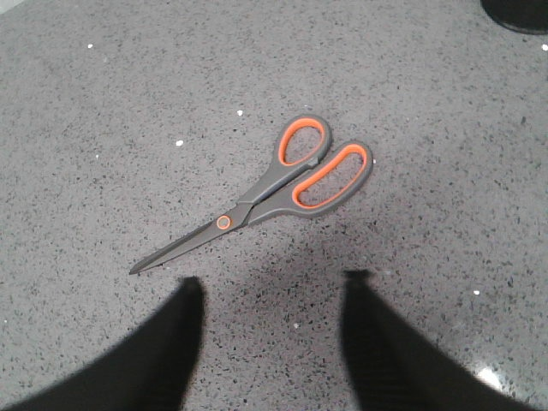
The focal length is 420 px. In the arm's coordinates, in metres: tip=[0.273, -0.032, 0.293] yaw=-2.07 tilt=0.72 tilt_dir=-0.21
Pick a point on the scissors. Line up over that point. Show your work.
Scissors: pixel (274, 193)
Where the gripper would land: (331, 323)
Error right in the image ≈ -0.041 m
Error up in the image ≈ 0.095 m
Image right, in the arm's axes = (cos(yaw), sin(yaw)) = (cos(-2.07), sin(-2.07)) = (-0.479, -0.878)
Image up, in the arm's axes = (-sin(yaw), cos(yaw)) = (0.878, -0.479)
Move = error right × image right + error up × image up = -0.041 × (-0.479, -0.878) + 0.095 × (0.878, -0.479) = (0.103, -0.010) m
New position = tip + move = (0.273, -0.032) + (0.103, -0.010) = (0.376, -0.042) m
Distance to move = √(0.103² + (-0.010)²) = 0.103 m
Lined up to begin with (within 0.02 m)? 0.103 ≥ 0.02, so no
